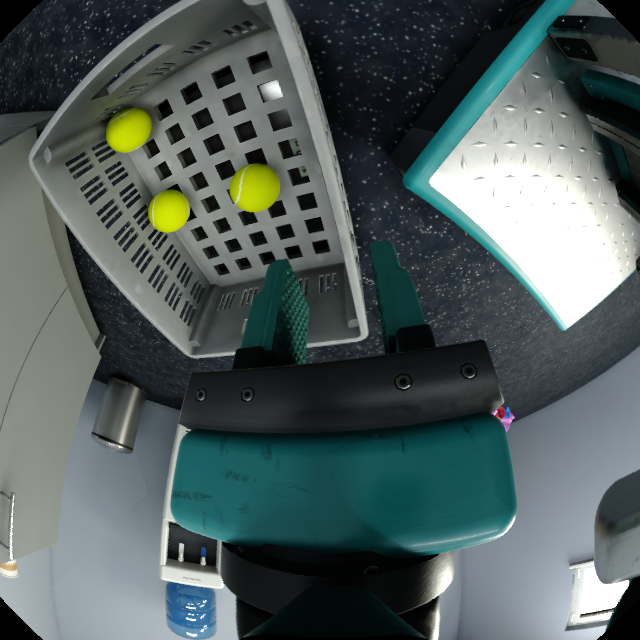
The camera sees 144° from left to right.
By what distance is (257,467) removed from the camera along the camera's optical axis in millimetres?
55

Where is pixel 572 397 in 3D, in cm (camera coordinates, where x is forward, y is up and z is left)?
(126.4, -62.6, -203.9)

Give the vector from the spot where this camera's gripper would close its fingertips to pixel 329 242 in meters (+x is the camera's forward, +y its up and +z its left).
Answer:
(0.271, 0.104, -0.007)

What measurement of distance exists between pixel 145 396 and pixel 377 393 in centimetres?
147.7

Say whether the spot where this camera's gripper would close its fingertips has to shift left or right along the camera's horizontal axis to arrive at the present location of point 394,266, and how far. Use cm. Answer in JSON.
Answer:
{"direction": "right", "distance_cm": 2.1}

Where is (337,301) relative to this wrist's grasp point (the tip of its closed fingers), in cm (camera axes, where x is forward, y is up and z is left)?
(25.1, 0.6, -1.8)

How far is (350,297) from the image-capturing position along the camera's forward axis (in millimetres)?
357

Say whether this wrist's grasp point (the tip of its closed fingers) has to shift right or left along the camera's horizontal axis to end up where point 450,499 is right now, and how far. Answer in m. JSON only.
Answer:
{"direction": "right", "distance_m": 0.019}

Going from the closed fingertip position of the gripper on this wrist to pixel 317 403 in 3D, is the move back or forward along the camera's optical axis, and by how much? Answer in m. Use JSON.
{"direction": "back", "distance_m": 0.066}

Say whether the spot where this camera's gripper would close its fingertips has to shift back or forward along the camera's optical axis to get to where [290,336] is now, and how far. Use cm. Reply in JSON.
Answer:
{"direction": "back", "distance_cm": 2.3}

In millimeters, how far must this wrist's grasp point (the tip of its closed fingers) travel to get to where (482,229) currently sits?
237

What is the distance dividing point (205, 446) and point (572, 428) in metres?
2.455

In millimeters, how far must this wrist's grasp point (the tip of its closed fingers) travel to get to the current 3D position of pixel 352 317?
208

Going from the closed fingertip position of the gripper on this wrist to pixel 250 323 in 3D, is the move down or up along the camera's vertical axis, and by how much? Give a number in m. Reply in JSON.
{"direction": "down", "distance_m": 0.023}

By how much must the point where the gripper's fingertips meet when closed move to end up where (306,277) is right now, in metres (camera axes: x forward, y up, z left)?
(0.303, 0.051, 0.031)

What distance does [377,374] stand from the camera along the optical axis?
0.209 ft

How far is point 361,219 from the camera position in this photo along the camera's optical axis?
40.2 cm

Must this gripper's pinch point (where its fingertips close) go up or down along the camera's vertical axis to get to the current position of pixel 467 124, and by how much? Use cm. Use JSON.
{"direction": "up", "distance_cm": 16.0}

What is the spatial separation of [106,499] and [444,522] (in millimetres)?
1748

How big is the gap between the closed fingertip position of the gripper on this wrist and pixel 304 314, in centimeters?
2.5
